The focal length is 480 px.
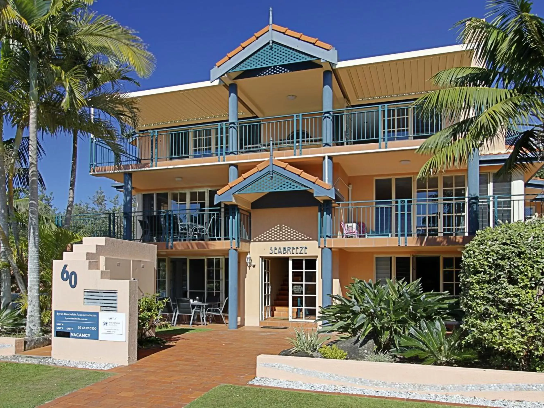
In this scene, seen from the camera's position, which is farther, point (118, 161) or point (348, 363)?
point (118, 161)

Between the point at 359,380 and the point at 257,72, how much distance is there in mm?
10115

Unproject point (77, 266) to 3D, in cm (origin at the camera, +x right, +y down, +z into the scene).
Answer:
(-390, 124, 966)

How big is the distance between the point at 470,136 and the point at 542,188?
11316 millimetres

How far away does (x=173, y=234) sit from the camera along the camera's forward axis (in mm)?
15884

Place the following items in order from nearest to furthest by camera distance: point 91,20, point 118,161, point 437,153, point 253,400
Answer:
point 253,400 < point 437,153 < point 91,20 < point 118,161

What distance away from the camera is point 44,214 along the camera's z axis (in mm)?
19517

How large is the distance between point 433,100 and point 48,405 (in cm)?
828

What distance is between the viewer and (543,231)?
23.3ft

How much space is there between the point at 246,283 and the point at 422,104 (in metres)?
8.24

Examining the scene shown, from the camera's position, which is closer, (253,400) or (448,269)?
(253,400)

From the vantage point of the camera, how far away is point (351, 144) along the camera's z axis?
14.9 m

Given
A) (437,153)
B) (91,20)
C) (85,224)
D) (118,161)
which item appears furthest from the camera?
(85,224)

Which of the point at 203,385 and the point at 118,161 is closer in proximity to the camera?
the point at 203,385

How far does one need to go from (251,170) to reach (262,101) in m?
3.79

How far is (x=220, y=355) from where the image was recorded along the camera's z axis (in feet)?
33.4

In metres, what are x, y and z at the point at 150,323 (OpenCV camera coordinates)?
(-2.79, 2.73, 11.03)

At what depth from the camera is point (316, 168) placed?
15.5 meters

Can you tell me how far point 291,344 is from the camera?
10472 millimetres

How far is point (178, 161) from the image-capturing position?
51.1 ft

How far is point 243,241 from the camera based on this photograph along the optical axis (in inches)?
590

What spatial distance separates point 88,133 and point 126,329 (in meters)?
6.54

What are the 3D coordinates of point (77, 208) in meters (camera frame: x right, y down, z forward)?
(-22.02, 0.47, 54.45)
